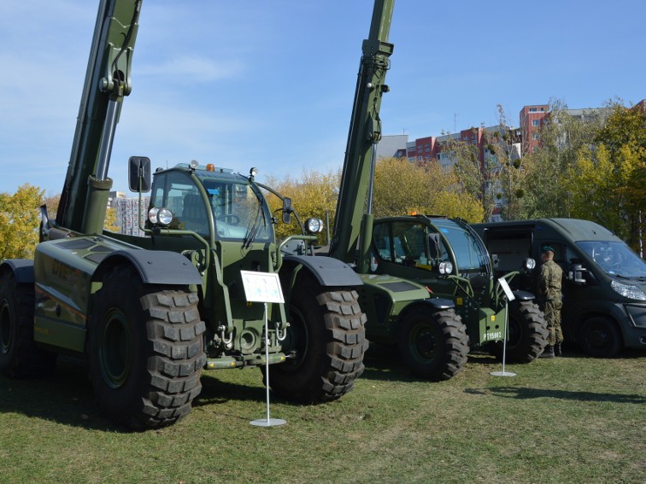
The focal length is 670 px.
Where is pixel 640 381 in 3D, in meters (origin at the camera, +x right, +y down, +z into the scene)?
(4.29, 1.89, 8.97)

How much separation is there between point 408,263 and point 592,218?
24592 millimetres

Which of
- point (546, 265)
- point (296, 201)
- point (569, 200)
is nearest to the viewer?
point (546, 265)

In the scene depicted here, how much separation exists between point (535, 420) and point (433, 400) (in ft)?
4.61

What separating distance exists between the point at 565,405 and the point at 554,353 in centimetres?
470

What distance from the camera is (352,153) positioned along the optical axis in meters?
11.9

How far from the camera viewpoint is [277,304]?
7248mm

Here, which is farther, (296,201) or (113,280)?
(296,201)

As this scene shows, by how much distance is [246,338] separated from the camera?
7.02 metres

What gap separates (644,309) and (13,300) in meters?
9.91

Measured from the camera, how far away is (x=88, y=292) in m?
7.01

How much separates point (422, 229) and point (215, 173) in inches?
170

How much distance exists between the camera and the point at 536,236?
1281 centimetres

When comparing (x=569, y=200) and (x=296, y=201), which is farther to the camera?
(x=296, y=201)

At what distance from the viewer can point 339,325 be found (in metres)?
7.08

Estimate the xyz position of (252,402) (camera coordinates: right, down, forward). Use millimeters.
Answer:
(-795, 1813, 7553)

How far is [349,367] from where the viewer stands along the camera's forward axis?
714cm

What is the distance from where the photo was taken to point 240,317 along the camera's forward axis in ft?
23.0

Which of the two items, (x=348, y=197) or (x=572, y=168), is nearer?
(x=348, y=197)

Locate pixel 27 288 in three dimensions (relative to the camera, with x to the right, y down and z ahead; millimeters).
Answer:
(-3827, 598, 8709)

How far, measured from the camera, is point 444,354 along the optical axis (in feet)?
29.9

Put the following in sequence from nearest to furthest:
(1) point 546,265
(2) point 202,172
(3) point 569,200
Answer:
(2) point 202,172 < (1) point 546,265 < (3) point 569,200

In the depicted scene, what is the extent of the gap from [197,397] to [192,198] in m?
2.28
